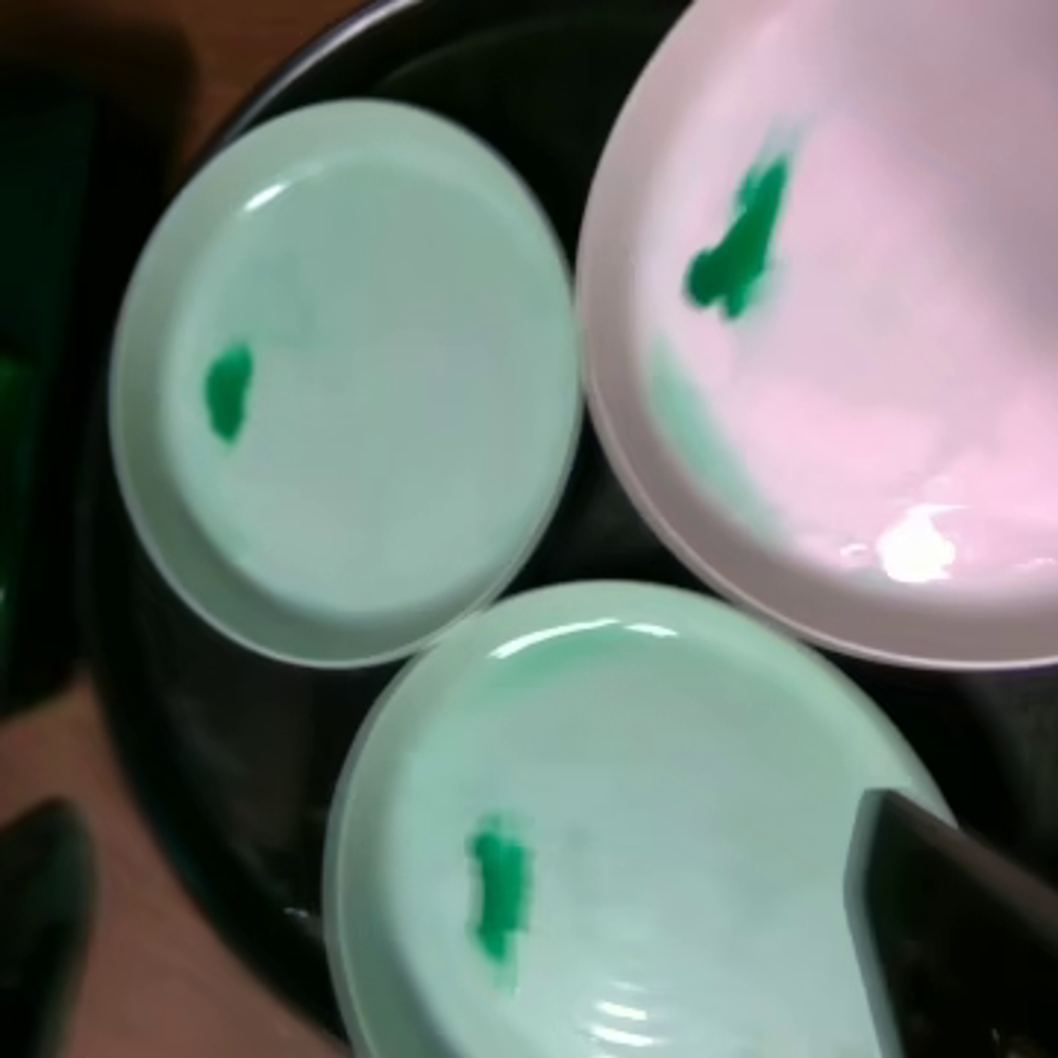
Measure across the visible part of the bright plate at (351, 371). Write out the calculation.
True span: about 18.2 cm
Edges: (343, 104), (343, 665)
Apparent span = 665 - 104 = 561 px
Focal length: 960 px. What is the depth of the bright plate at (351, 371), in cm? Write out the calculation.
Depth = focal length * true span / apparent span = 960 * 18.2 / 561 = 31.1 cm
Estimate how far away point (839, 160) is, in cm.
23.6
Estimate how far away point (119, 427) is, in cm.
35.5
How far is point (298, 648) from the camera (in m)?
0.33
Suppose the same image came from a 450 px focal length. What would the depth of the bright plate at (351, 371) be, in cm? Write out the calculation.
Depth = focal length * true span / apparent span = 450 * 18.2 / 561 = 14.6 cm
